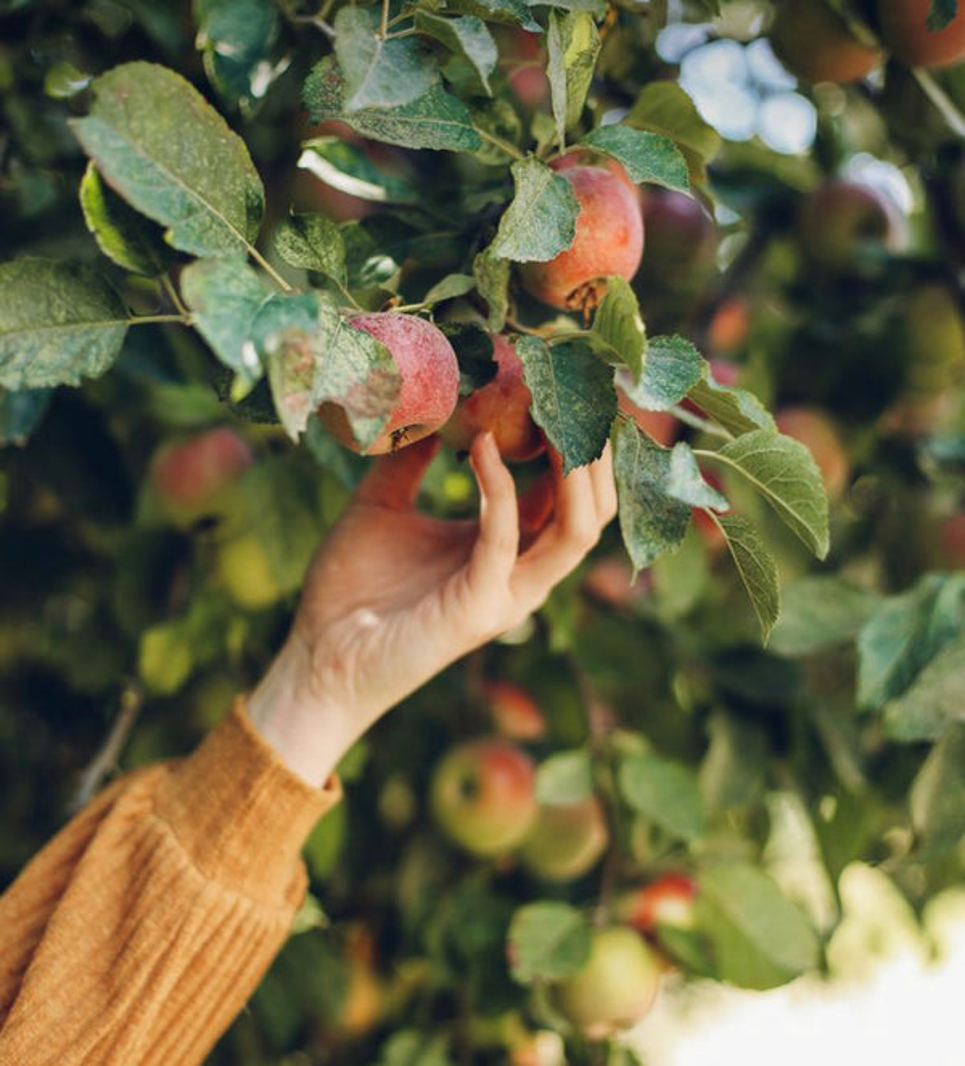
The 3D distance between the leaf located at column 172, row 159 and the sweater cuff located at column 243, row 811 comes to 31.9 centimetres.
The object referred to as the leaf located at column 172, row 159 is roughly 7.7 centimetres long.
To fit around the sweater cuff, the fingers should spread 7.7 centimetres.
